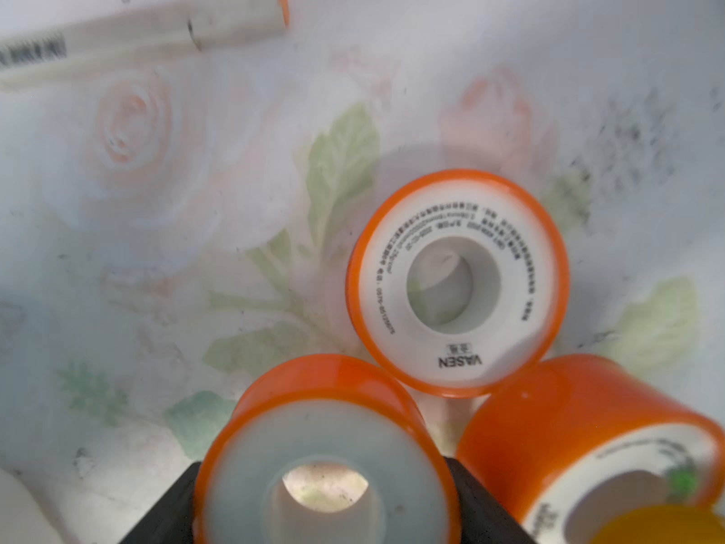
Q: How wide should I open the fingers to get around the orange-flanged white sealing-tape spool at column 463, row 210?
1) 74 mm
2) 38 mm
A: 1)
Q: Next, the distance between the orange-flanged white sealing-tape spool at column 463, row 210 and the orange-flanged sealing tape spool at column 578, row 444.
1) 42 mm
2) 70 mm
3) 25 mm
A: 2)
